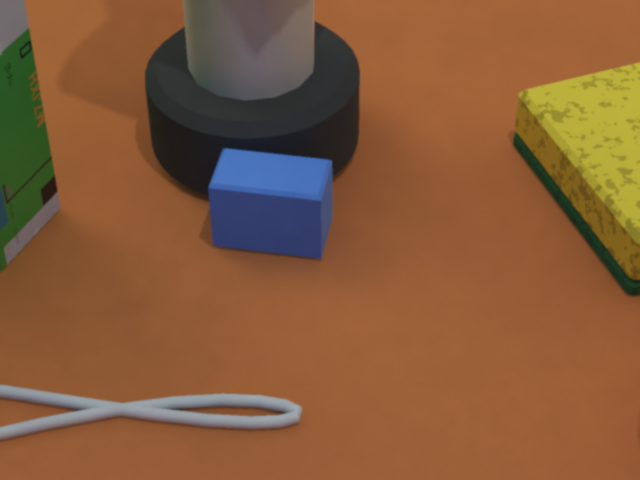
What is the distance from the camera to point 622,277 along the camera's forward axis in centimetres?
45.2

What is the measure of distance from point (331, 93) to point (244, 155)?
38mm

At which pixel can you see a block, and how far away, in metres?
[271, 203], 0.452 metres

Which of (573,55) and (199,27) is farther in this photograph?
(573,55)

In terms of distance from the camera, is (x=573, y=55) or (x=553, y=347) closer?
(x=553, y=347)

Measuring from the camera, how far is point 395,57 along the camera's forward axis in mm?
551

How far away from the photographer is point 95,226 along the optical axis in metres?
0.479

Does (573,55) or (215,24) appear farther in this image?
(573,55)

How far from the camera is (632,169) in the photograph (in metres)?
0.460

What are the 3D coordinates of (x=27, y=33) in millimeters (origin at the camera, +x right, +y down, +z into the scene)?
(-90, -64, 436)

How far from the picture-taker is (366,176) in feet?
1.633

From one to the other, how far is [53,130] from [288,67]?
4.00 inches

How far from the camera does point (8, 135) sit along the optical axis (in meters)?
0.442

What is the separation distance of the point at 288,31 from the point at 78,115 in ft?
0.344

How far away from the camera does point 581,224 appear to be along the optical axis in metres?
0.471

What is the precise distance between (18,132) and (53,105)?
0.084 meters

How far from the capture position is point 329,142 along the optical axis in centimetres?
48.0

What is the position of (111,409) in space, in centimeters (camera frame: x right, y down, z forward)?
(-6.1, 5.0, 41.4)
